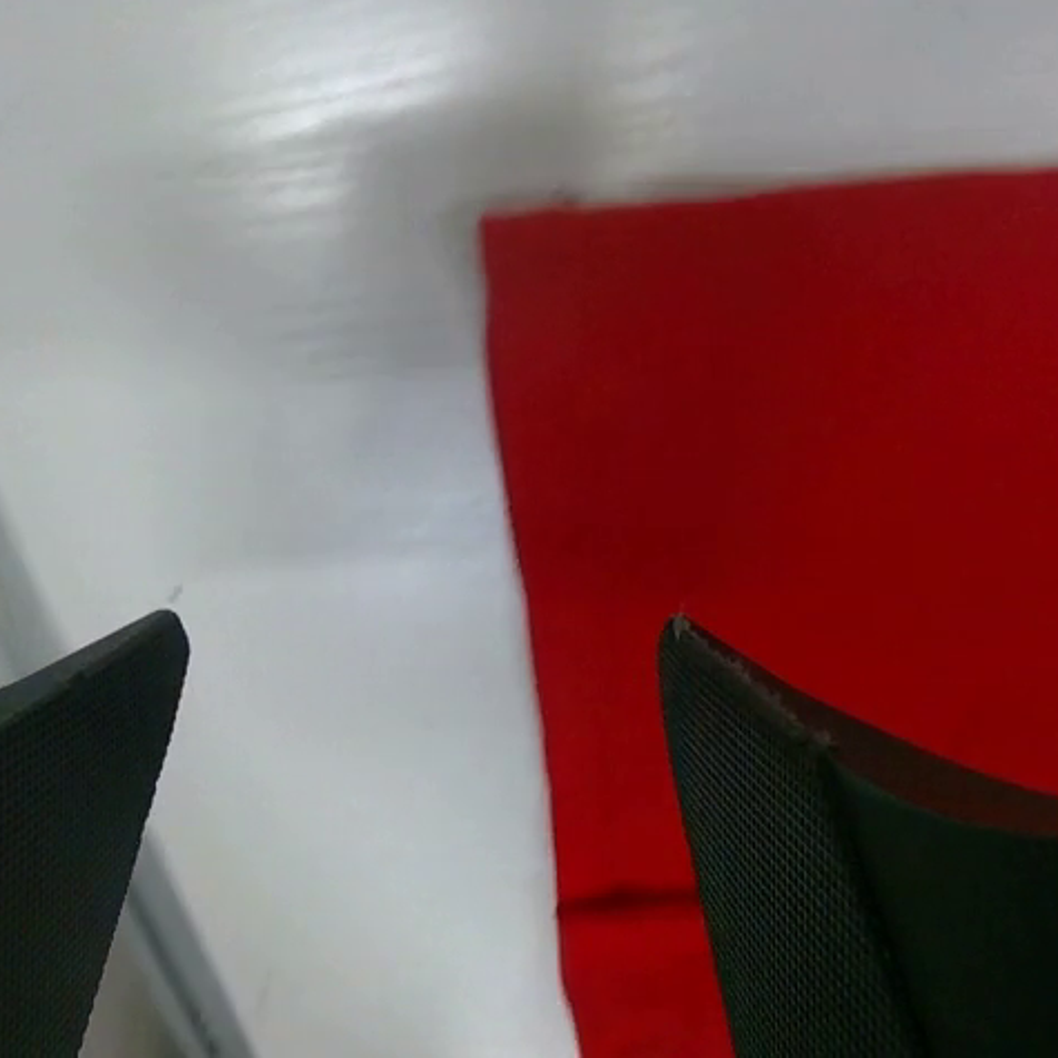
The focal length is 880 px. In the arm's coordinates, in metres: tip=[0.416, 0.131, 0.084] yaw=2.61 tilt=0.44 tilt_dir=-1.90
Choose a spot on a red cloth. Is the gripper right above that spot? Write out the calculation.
Red cloth: pixel (843, 424)
Going straight down, the gripper lands at: (453, 475)
Error right in the image ≈ 0.088 m
Error up in the image ≈ 0.017 m
Image right, in the arm's axes = (cos(yaw), sin(yaw)) = (cos(2.61), sin(2.61)) = (-0.862, 0.507)
Image up, in the arm's axes = (-sin(yaw), cos(yaw)) = (-0.507, -0.862)
Move = error right · image right + error up · image up = 0.088 · (-0.862, 0.507) + 0.017 · (-0.507, -0.862) = (-0.084, 0.030) m
Goal = tip + move = (0.416, 0.131) + (-0.084, 0.030) = (0.332, 0.161) m
Distance to move = √((-0.084)² + 0.030²) = 0.089 m
Lined up (within 0.02 m)? 0.089 ≥ 0.02, so no
